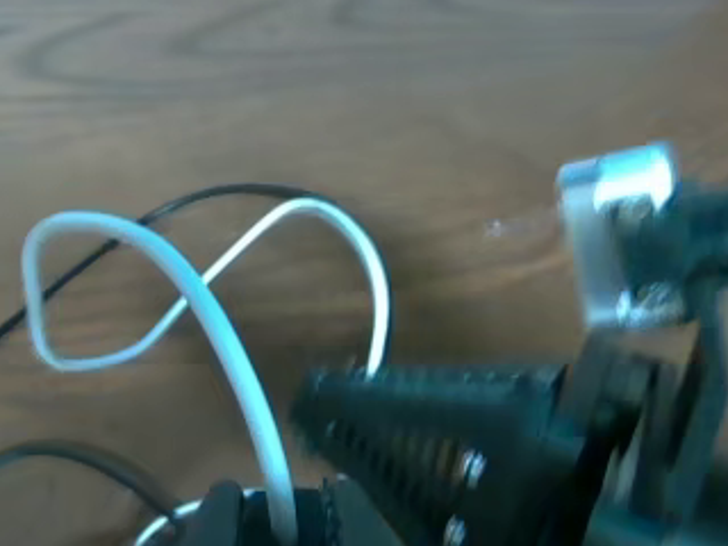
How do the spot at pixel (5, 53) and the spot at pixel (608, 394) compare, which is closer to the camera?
the spot at pixel (608, 394)
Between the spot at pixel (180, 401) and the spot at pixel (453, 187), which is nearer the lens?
the spot at pixel (180, 401)
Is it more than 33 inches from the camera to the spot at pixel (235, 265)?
no
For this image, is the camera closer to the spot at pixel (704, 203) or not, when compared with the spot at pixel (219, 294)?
yes
